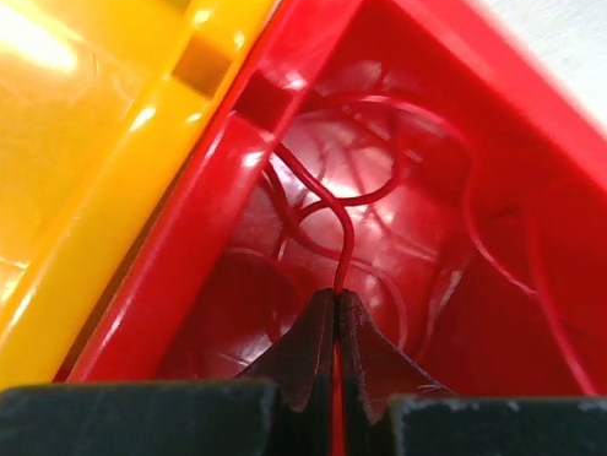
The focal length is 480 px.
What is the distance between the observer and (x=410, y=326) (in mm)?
175

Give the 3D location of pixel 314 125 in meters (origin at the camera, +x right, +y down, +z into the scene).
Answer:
(0.004, -0.032, 0.154)

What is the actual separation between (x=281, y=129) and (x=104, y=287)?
0.117ft

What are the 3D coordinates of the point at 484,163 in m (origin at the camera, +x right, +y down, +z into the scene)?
(0.044, -0.016, 0.114)

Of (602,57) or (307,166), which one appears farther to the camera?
(602,57)

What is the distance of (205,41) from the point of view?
72mm

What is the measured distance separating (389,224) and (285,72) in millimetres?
101

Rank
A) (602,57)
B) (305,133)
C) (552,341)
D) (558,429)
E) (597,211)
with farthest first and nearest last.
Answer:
(602,57), (305,133), (552,341), (597,211), (558,429)

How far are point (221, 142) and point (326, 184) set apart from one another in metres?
0.087

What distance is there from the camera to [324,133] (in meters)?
0.155

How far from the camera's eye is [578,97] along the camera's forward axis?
0.184 m

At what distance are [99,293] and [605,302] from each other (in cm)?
12.1

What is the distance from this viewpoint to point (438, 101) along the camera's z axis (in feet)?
0.320

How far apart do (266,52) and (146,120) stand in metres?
0.020

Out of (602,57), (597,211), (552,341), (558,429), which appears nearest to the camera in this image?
(558,429)

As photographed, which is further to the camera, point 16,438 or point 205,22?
point 205,22

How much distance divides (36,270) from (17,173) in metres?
0.076

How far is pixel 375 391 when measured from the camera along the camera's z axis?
0.072 metres

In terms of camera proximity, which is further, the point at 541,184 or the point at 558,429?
the point at 541,184

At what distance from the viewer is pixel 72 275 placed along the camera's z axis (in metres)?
0.072

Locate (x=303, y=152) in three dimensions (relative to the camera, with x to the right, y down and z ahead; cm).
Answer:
(0.0, -2.4, 15.5)

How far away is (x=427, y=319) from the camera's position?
17.6 centimetres

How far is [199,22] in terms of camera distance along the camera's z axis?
0.234 ft
